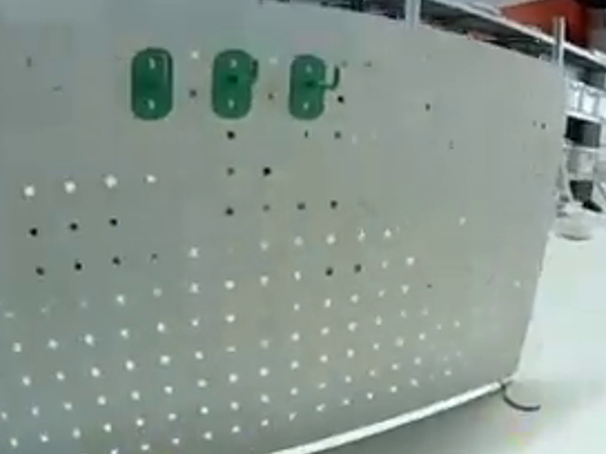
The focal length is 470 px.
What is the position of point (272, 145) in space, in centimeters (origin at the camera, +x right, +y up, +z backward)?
(-2.0, 5.4, -31.1)

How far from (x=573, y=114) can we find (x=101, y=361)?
156.39 inches

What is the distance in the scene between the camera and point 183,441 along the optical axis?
340 mm

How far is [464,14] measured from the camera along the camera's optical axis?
2926mm

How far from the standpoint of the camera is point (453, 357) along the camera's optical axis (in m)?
0.447

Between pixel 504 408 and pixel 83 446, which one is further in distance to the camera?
pixel 504 408

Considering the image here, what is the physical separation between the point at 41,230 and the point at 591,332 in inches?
29.34

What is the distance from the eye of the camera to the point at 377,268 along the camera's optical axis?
375mm

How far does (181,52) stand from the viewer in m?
0.270

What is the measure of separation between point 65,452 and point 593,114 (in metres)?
4.361

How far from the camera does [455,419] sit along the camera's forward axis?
1.470 feet

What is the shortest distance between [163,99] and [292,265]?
149 mm

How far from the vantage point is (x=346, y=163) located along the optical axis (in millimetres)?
338

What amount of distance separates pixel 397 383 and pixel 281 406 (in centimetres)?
11.9

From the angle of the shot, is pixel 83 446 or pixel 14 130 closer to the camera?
pixel 14 130

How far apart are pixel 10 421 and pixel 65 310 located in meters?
0.102

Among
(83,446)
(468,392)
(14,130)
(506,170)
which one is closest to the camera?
(14,130)

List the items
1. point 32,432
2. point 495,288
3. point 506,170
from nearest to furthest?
point 32,432 < point 506,170 < point 495,288

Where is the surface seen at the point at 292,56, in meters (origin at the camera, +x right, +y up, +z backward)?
(-0.008, 0.114, -0.300)

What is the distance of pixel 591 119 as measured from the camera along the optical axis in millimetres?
3494

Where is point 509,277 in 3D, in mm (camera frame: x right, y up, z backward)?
(211, -48, -451)

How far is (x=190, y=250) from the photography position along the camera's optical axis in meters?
0.305

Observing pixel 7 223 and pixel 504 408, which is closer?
pixel 7 223
